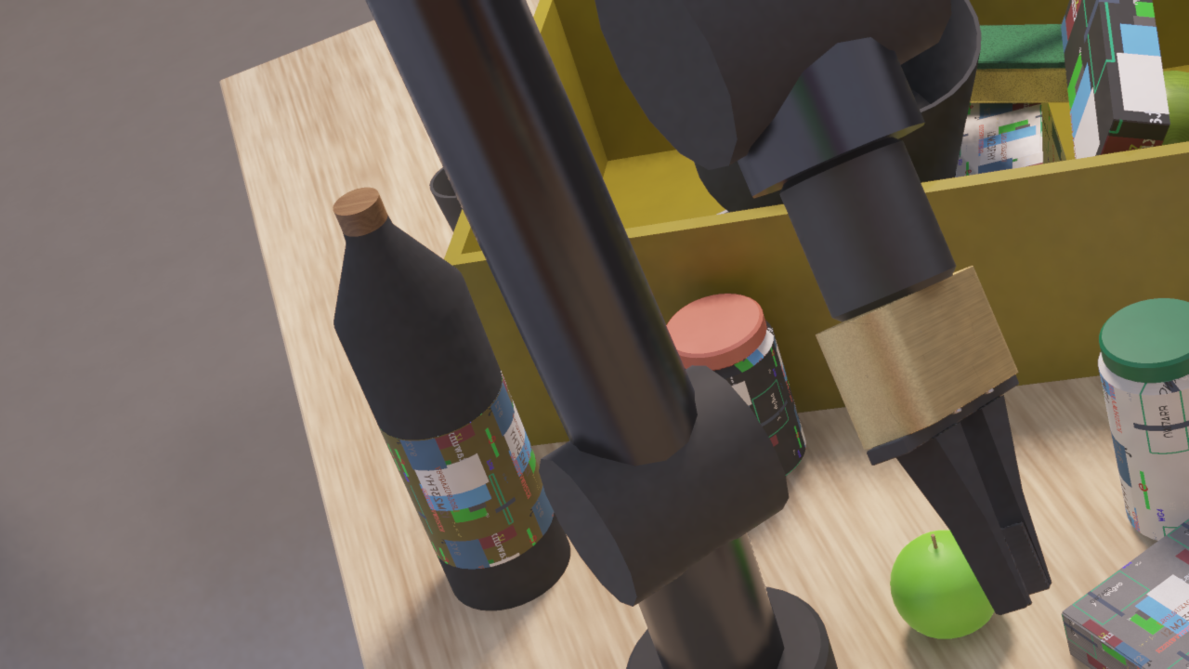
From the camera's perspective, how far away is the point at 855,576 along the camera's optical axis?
1.319m

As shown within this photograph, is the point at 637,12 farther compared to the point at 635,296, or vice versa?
the point at 635,296

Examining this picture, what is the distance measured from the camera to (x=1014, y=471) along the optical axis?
0.825 m

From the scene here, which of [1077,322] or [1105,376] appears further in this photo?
[1077,322]

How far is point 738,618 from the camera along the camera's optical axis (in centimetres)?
118.7

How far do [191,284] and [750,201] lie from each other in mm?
1855

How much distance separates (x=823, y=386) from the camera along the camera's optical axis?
4.762ft

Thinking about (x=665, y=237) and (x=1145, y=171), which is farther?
(x=665, y=237)

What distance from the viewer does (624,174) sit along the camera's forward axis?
1803mm

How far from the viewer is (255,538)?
257.7 cm

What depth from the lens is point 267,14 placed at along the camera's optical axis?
3892 mm

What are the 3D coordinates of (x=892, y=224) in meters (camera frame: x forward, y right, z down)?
(0.790, 0.115, -0.043)

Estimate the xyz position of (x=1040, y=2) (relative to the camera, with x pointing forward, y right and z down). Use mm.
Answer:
(1668, 364, -271)

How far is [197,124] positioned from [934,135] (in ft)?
7.889

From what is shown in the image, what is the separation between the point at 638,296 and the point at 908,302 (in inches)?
13.04

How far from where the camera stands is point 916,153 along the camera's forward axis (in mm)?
1392

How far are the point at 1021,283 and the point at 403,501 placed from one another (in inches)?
18.93
